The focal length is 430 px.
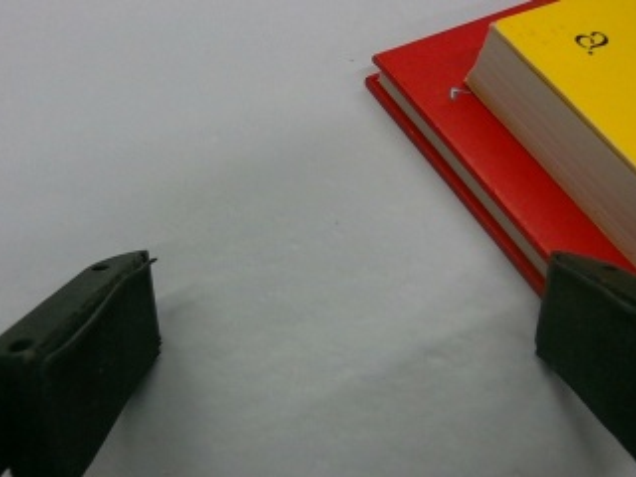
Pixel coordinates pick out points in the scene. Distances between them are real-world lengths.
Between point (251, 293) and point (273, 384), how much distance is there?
22mm

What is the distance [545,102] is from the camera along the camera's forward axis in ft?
0.329

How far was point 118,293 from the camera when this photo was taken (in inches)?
2.82

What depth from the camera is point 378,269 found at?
4.22 inches

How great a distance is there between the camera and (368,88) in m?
0.135

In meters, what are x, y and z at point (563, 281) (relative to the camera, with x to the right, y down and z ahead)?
(0.043, 0.008, 0.076)

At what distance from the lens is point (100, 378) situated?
0.218ft

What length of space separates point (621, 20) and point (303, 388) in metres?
0.119

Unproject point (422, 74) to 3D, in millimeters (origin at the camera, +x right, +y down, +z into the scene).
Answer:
(30, -47, 123)

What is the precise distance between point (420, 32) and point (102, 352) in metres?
0.140

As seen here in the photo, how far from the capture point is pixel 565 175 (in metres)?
0.103

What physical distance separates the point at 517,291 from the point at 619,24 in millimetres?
71

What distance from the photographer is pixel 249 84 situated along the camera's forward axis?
0.135 meters

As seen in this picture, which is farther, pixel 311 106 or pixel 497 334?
pixel 311 106

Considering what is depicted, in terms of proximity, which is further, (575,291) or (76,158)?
(76,158)

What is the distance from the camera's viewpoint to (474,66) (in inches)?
4.54

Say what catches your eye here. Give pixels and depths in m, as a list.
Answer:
- red book (491,150): 0.111 m
- white table (140,150): 0.121 m

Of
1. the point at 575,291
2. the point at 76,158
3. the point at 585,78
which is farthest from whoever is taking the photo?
the point at 76,158
